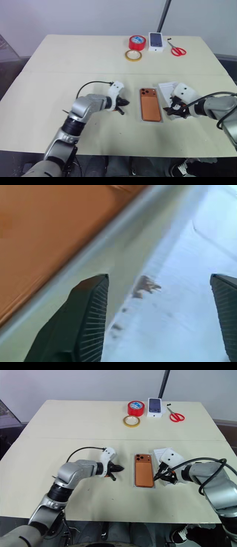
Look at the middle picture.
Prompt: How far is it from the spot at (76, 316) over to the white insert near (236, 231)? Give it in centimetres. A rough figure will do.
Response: The segment joining the spot at (76, 316) and the white insert near (236, 231) has a length of 16 centimetres.

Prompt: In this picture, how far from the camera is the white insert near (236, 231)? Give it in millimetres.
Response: The distance from the camera to the white insert near (236, 231) is 179 millimetres.

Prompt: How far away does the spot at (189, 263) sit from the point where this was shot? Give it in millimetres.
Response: In this image, the depth of the spot at (189, 263) is roughly 173 millimetres.

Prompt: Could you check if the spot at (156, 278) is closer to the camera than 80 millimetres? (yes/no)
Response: No.

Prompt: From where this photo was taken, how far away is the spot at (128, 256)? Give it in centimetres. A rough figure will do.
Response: The spot at (128, 256) is at a depth of 17 centimetres.

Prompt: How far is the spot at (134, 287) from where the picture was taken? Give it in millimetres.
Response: The range from the camera to the spot at (134, 287) is 169 millimetres.

